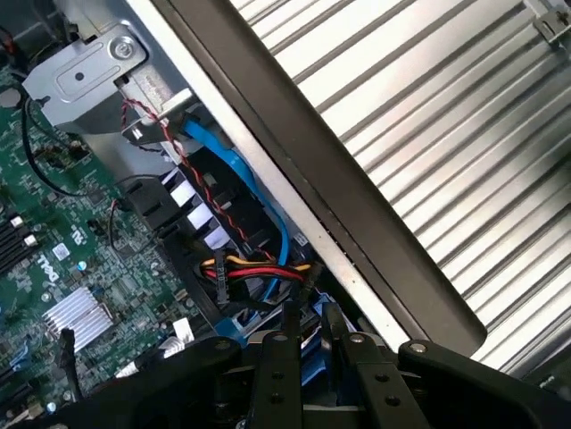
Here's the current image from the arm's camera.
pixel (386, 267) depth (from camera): 0.181 metres.
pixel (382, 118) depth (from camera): 0.377 metres.
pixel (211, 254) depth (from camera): 0.253 metres.
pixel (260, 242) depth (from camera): 0.243 metres.
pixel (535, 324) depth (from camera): 0.361 metres.
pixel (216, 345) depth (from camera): 0.103 metres.
